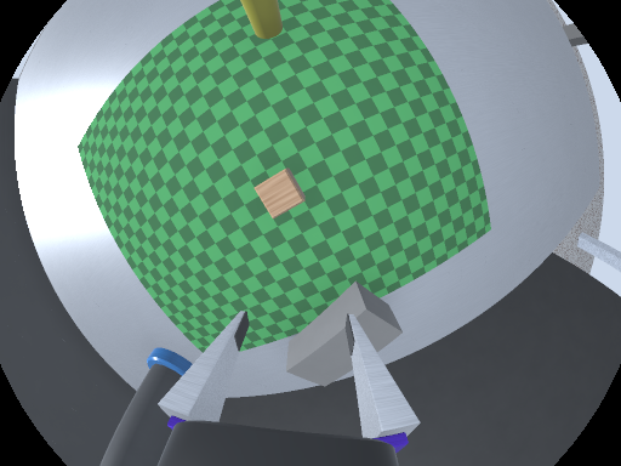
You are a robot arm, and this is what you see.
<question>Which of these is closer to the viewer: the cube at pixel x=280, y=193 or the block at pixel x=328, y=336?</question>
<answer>cube</answer>
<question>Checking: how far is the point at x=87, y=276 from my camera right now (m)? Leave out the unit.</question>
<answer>0.175</answer>
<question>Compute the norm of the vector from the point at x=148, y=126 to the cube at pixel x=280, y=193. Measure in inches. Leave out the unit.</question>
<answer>5.4</answer>
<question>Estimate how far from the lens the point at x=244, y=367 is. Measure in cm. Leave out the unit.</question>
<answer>21.1</answer>
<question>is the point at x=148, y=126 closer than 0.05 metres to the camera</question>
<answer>nope</answer>
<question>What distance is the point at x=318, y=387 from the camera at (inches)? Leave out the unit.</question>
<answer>18.7</answer>
